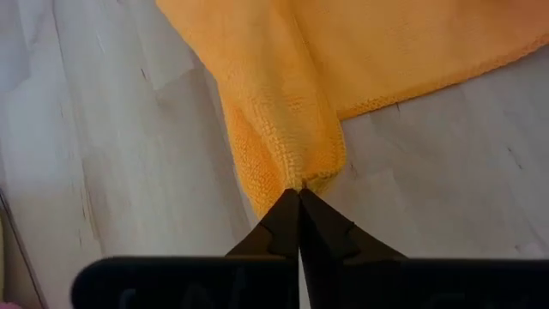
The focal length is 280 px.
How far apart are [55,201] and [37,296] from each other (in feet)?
0.27

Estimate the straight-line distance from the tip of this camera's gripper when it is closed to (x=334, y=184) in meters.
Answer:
0.05

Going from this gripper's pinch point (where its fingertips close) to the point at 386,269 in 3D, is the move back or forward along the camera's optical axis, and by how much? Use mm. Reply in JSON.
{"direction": "back", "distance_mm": 69}

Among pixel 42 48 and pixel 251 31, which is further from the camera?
pixel 42 48

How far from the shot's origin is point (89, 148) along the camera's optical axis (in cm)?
22.8

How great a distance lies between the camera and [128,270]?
35mm

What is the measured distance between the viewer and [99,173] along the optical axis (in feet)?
0.73

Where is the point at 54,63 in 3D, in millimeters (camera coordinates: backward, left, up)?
(-252, 204, 86)

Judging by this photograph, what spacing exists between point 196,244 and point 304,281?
0.249 ft

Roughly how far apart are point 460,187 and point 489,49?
0.07 meters

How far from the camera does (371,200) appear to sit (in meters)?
0.15

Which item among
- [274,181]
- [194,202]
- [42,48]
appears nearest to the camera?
[274,181]

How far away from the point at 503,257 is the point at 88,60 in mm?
315

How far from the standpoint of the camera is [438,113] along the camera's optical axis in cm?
14.0

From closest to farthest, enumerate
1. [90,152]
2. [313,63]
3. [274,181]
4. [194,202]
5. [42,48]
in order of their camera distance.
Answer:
[274,181] → [313,63] → [194,202] → [90,152] → [42,48]

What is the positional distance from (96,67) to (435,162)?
0.26m

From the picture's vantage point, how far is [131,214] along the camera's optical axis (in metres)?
0.21

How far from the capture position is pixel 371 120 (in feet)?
0.50

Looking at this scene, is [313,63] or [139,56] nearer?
[313,63]

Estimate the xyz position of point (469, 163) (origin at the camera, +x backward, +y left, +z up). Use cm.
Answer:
(-13.4, -9.4, -0.3)

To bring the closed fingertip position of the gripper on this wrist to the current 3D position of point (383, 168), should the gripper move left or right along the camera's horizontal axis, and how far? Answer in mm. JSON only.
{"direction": "right", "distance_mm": 47}

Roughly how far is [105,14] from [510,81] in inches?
11.30

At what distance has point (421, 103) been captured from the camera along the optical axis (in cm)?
14.3

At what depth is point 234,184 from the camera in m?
0.18

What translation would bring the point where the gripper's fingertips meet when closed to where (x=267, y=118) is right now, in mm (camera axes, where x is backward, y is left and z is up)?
(-27, 15, 38)

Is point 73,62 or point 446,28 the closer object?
point 446,28

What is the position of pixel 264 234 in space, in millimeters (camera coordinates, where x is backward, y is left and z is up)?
(-68, 3, -19)
